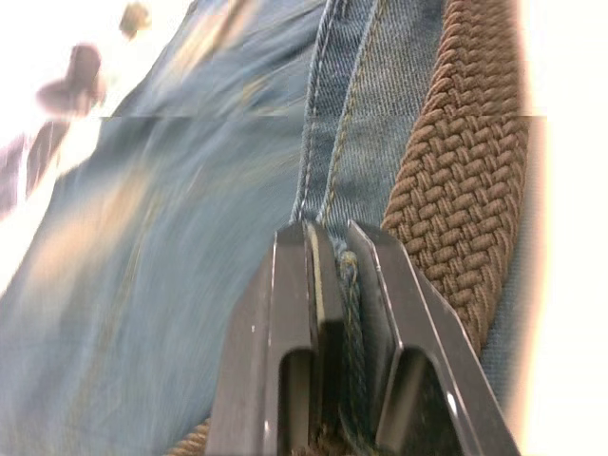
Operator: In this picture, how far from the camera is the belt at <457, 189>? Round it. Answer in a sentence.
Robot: The estimated depth of the belt at <457, 189> from the camera is 9 cm.
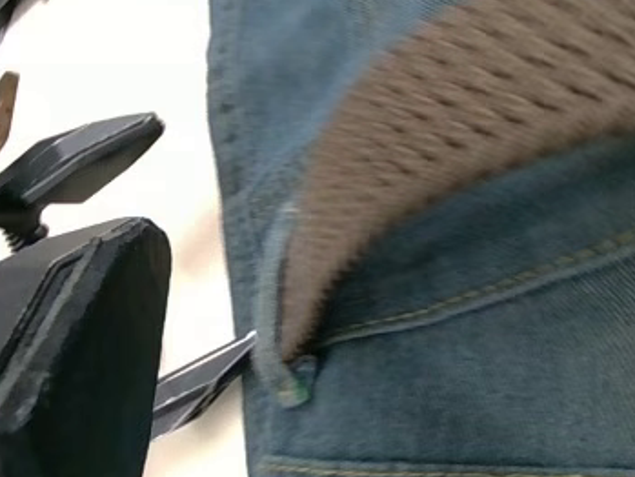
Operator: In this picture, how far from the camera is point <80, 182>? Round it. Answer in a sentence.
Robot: The estimated depth of point <80, 182> from the camera is 25 cm.
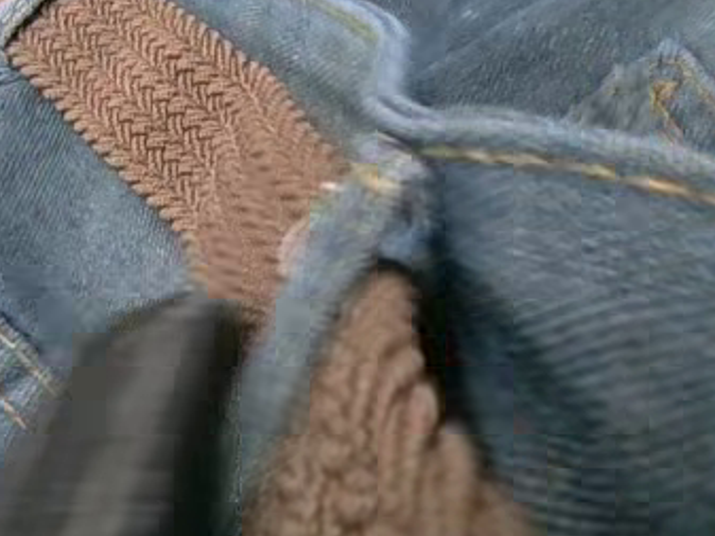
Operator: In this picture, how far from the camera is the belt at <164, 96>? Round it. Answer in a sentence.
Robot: The estimated depth of the belt at <164, 96> from the camera is 12 cm.
